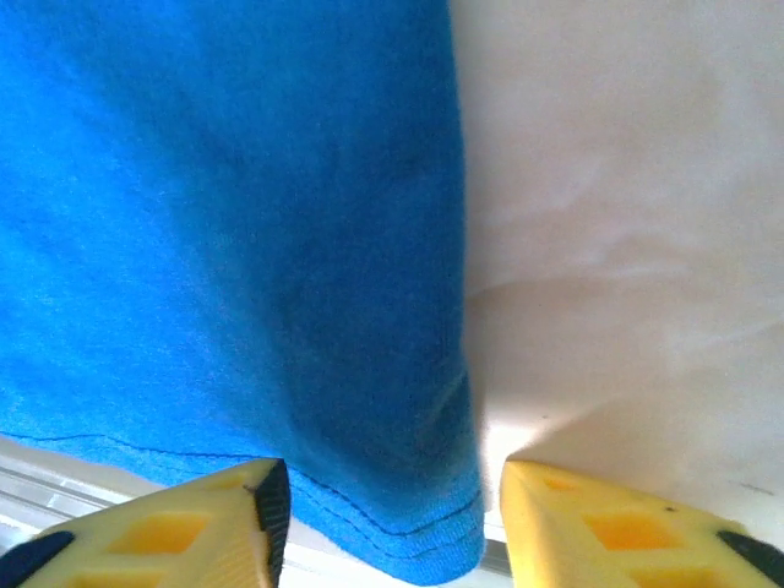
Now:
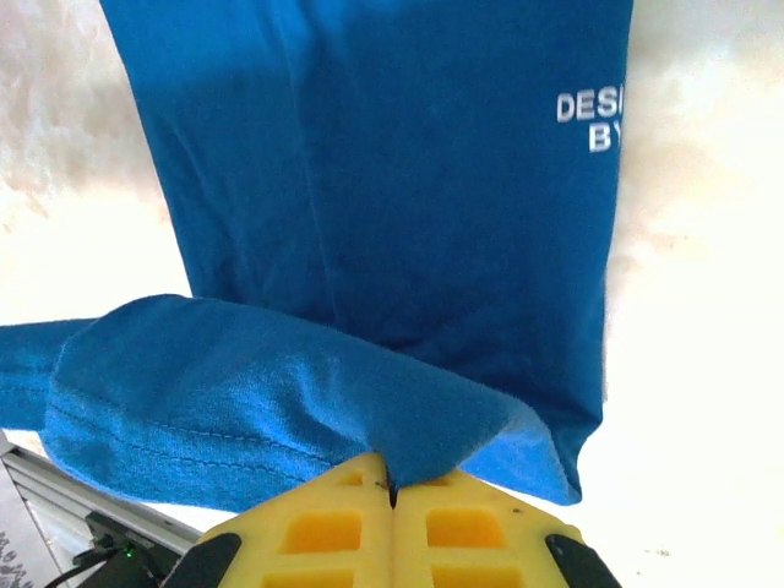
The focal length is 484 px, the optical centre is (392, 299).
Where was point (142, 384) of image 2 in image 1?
out of view
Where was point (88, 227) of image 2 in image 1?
out of view
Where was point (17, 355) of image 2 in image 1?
out of view
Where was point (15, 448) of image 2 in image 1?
out of view
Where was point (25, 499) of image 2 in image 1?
out of view
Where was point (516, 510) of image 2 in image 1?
on the gripper
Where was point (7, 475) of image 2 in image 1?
out of view
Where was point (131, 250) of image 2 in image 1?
out of view
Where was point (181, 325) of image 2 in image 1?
out of view
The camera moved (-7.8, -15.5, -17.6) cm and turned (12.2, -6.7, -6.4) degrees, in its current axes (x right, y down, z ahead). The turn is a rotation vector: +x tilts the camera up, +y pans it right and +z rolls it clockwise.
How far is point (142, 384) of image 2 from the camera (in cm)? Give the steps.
In image 1: out of view, so can't triangulate
Depth ≈ 13.2 cm
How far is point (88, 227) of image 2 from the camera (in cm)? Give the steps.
In image 1: out of view, so can't triangulate
Depth ≈ 32.6 cm
